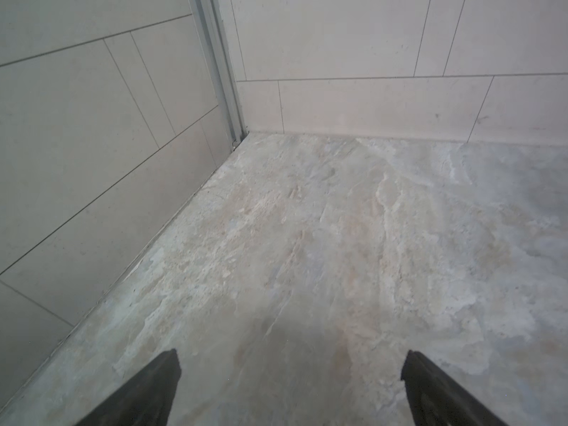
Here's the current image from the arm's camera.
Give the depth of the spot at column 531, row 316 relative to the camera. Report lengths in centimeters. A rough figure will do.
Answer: 17
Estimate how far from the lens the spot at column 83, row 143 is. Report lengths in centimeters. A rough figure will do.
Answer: 27
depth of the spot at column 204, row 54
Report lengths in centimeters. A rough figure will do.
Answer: 41
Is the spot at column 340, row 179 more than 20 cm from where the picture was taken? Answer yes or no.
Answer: Yes
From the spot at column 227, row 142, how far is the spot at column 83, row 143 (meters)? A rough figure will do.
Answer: 0.25
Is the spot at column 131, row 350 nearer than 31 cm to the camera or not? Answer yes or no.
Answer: Yes
